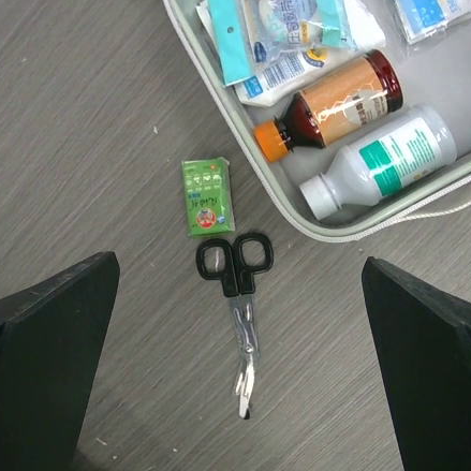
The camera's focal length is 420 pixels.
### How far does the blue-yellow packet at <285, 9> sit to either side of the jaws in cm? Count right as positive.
3

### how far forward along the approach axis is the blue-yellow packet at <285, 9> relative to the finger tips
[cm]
21

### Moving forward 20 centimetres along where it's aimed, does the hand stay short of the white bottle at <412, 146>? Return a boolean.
false

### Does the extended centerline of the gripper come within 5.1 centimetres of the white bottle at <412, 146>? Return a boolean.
false

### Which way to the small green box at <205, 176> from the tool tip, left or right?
left

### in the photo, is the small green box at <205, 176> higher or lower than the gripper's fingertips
higher

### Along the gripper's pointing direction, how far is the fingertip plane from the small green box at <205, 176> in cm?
15

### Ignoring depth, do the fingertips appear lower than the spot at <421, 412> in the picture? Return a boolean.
false

